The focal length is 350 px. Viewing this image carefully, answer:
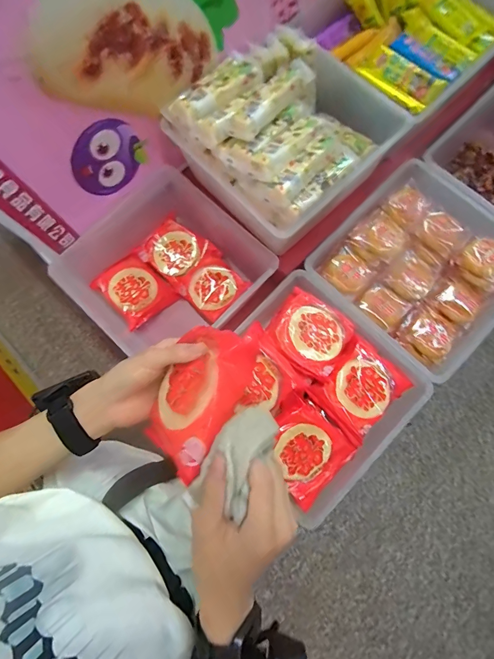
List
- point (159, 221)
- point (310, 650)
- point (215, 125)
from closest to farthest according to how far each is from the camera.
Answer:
point (215, 125) < point (159, 221) < point (310, 650)

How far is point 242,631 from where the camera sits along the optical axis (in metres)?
0.292

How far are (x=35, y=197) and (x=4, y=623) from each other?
532mm

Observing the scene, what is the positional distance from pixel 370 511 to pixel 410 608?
0.346 meters

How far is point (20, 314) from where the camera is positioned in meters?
1.514

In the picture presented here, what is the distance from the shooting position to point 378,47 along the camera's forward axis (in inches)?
25.53

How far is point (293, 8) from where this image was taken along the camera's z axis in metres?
0.610

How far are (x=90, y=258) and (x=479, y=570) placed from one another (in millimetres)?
1651

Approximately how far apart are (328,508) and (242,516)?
1.036ft

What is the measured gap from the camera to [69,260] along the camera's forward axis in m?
0.649

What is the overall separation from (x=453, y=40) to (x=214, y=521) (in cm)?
86.7

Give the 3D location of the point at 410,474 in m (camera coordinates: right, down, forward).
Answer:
(0.622, 0.554, 1.350)

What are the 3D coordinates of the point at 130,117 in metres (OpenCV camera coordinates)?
(-0.184, -0.334, 0.557)

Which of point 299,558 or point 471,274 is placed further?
point 299,558

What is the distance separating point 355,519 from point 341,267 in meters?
1.096

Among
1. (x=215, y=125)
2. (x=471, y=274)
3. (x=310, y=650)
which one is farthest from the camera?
(x=310, y=650)

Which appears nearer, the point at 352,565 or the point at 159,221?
the point at 159,221

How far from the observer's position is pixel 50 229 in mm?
602

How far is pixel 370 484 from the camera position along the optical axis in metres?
1.358

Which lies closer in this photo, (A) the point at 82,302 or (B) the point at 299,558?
(A) the point at 82,302

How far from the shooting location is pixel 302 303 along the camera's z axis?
588mm

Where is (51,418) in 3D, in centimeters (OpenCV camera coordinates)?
(-20.7, 9.4, 37.5)

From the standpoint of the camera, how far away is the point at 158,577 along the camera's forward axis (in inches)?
12.64
